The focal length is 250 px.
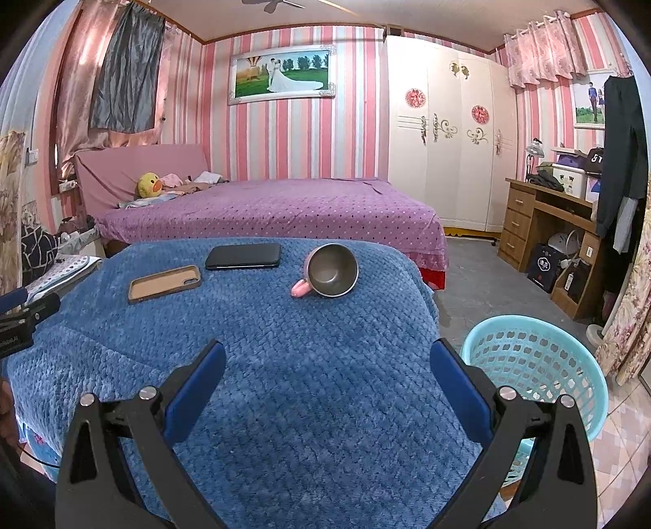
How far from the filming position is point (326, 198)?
48.99 inches

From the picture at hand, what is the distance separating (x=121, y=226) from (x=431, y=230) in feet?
5.579

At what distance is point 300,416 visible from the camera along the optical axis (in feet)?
0.633

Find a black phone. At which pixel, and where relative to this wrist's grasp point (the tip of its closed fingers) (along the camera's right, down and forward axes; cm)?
(243, 256), offset (-16.7, -5.7, 34.6)

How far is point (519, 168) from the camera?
2.051 meters

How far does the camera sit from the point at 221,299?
363 millimetres

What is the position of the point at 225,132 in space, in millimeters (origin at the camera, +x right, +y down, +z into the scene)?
(-1272, -1681, 2613)

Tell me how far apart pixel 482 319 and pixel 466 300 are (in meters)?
0.196

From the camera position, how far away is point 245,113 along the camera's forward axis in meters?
2.519

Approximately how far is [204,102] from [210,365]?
3.518 m

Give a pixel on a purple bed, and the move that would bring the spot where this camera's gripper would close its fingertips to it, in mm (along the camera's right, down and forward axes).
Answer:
[277, 208], offset (-234, -311, 995)

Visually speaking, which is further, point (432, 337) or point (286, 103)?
point (286, 103)

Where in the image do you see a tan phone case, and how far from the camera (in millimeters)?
[164, 284], 392 millimeters

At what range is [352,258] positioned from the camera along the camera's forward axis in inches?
14.66

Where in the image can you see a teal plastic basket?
(537, 366)

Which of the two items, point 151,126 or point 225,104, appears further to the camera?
point 225,104

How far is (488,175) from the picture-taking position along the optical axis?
84.27 inches

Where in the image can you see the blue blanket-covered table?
[285, 366]

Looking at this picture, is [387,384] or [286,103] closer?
[387,384]

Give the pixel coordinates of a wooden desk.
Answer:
[545, 228]

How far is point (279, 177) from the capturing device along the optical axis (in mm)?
2862

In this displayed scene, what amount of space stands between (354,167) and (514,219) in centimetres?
186.8

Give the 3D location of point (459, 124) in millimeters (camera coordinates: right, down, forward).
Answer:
(1333, -1438, 1970)
